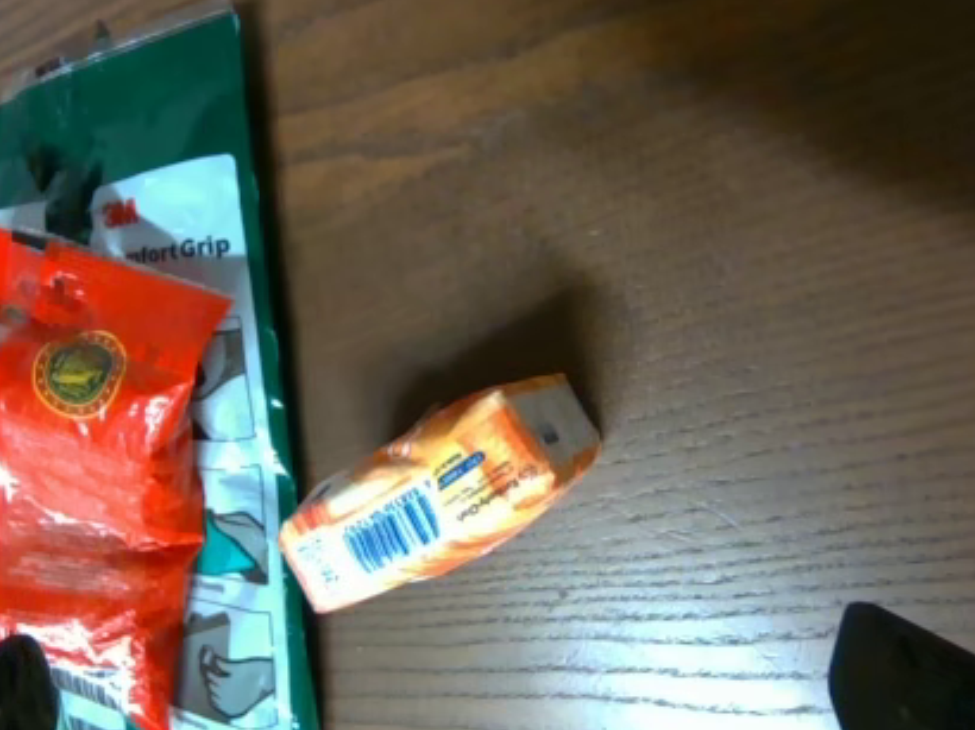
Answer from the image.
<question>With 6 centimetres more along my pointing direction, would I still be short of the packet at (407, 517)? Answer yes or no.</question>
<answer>yes</answer>
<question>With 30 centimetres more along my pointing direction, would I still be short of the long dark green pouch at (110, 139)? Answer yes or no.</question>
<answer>no</answer>
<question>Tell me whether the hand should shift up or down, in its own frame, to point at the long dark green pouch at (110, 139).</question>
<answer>Move the gripper up.</answer>
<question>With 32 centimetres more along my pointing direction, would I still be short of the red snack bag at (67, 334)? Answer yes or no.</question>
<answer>no</answer>
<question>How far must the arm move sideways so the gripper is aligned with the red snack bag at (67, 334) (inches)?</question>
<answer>4.1 inches to the left, roughly.</answer>
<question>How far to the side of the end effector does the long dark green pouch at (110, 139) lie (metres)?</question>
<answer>Maybe 0.105 metres to the left.</answer>
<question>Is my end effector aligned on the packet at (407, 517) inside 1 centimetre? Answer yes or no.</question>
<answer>no</answer>
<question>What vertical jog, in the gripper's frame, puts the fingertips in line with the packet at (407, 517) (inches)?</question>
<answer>You'd move 1.0 inches down.</answer>
